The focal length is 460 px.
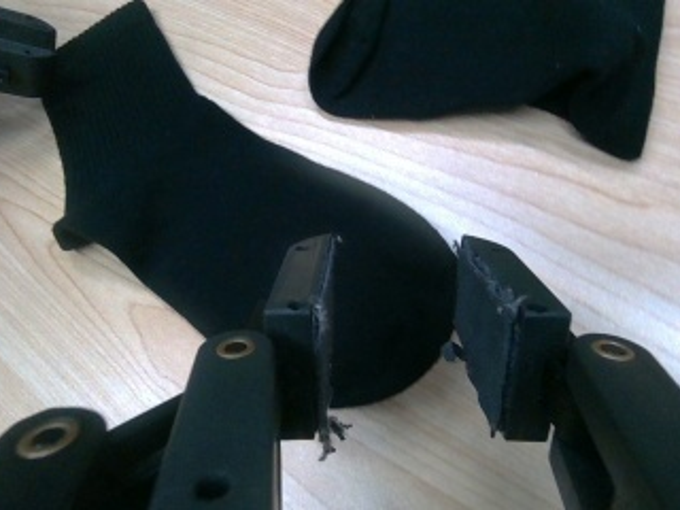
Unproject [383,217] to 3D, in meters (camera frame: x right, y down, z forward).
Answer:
(0.016, -0.014, 0.171)

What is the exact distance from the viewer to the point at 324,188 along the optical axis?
183mm

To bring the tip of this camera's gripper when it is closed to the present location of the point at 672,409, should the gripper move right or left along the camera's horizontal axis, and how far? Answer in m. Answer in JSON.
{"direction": "right", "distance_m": 0.030}

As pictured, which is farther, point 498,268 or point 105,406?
point 105,406

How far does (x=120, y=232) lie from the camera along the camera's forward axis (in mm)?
194

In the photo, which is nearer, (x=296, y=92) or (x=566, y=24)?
(x=566, y=24)

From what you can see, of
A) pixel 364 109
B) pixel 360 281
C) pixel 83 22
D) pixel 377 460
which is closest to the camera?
pixel 377 460

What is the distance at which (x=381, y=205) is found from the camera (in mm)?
175

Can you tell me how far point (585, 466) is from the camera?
6.2 cm

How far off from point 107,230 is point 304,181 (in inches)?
3.38

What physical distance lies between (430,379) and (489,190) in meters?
0.07

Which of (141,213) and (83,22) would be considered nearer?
(141,213)

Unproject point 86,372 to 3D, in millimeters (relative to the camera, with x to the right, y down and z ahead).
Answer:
(-97, 45, 177)

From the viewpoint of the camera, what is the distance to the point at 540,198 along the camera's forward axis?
165mm

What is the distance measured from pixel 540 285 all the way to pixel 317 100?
152 mm

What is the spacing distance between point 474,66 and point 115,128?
0.554 feet

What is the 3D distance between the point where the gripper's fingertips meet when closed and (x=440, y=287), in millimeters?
45

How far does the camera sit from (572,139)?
0.565 feet

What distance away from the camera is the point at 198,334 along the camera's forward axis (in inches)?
6.82

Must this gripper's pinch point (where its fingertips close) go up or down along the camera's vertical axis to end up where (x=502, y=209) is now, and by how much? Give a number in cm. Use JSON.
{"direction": "up", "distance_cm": 2.3}

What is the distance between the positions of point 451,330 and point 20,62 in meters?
0.23

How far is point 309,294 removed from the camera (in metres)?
0.08

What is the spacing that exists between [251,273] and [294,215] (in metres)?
0.03

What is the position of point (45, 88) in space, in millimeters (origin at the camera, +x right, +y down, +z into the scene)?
(-147, -83, 232)

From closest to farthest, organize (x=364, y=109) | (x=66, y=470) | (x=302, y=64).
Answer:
(x=66, y=470), (x=364, y=109), (x=302, y=64)

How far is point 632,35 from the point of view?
15.4 centimetres

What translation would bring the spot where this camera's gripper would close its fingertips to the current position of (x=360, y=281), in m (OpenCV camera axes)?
(-0.004, 0.003, 0.050)
